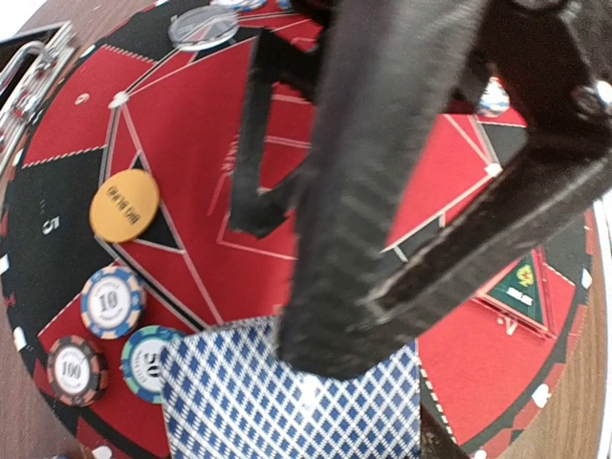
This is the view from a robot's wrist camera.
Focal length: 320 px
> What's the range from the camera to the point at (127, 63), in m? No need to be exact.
0.22 meters
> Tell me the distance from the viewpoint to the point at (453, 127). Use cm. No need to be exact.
21 centimeters
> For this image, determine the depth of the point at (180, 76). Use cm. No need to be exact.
21 centimeters
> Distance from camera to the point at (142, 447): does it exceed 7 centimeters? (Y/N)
Y
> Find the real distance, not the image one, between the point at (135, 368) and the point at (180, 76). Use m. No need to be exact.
0.21 meters
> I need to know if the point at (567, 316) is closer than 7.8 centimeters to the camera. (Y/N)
N
